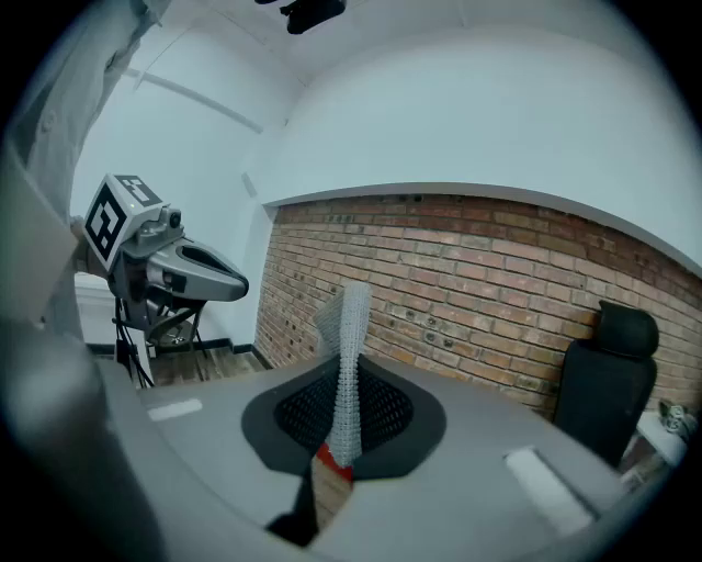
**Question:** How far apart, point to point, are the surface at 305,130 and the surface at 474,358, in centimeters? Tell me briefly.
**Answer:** The surface at 474,358 lies at a distance from the surface at 305,130 of about 181 centimeters.

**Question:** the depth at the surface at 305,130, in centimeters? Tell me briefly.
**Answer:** Measured from the camera, the surface at 305,130 is 107 centimeters away.

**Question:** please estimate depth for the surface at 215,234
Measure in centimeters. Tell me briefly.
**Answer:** The surface at 215,234 lies at roughly 113 centimeters from the camera.

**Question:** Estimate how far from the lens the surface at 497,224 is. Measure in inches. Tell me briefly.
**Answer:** The depth of the surface at 497,224 is 20 inches.

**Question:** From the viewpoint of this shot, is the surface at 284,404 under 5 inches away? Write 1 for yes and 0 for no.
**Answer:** 1

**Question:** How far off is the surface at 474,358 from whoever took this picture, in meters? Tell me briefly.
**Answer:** The z-distance from the camera to the surface at 474,358 is 0.51 meters.

